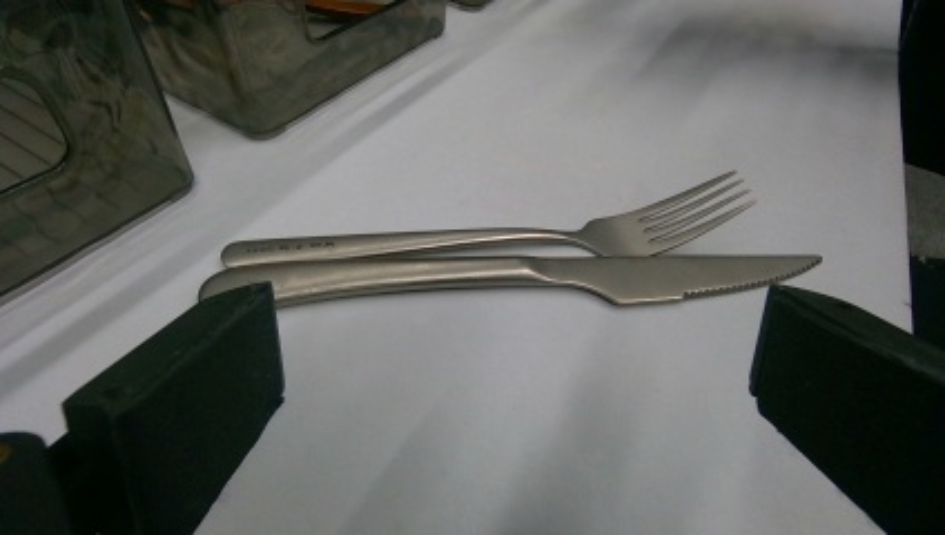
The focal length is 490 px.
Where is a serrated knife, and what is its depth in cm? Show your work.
Position in the image: (634, 281)
Edge pixels: (206, 283), (783, 279)
Size in the image = √((783 − 206)² + (283 − 279)²) = 577 px
Real size ≈ 21.1 cm
Depth = focal length × real size / size in the image = 490 × 21.1 / 577 = 17.9 cm
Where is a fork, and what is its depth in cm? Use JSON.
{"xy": [640, 232], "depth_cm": 19.7}
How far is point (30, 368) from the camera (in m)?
0.14
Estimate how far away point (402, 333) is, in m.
0.16
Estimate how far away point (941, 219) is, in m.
1.13
